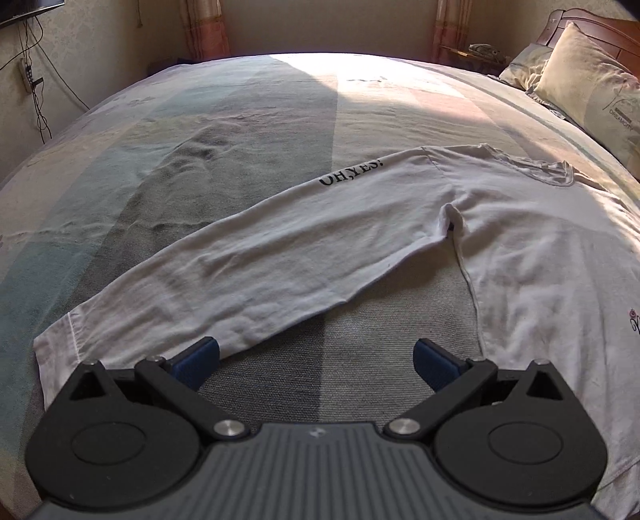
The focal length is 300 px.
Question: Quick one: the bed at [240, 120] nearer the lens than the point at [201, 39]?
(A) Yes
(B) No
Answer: A

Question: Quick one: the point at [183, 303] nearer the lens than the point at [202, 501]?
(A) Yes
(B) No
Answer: B

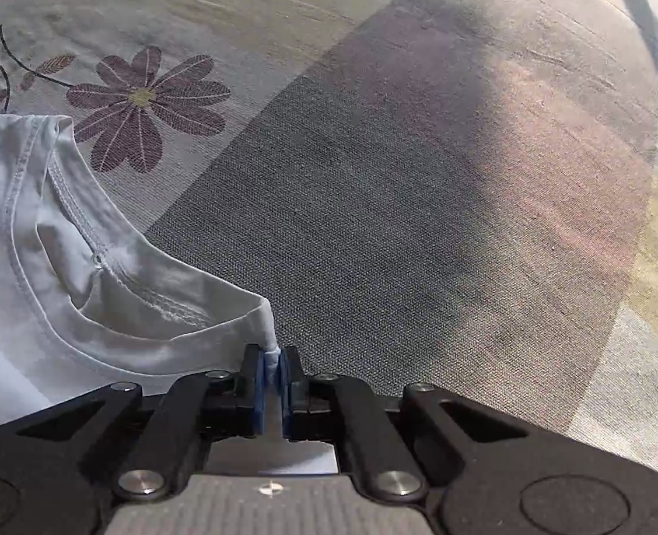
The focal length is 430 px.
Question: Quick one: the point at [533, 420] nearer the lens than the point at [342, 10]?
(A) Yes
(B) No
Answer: A

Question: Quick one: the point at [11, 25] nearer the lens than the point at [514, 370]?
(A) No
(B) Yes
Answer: A

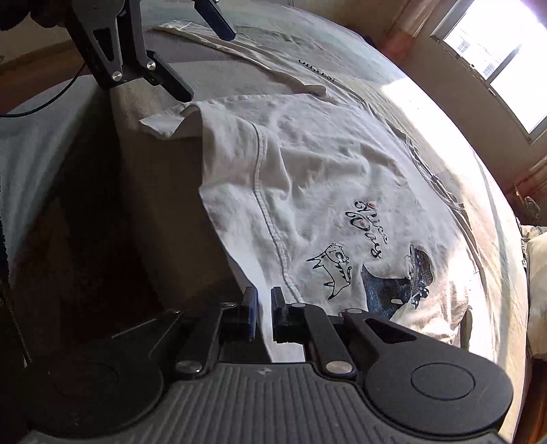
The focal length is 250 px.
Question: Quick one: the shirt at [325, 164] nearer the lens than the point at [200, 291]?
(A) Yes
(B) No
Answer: B

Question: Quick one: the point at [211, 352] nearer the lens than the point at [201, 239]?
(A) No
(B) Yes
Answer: B

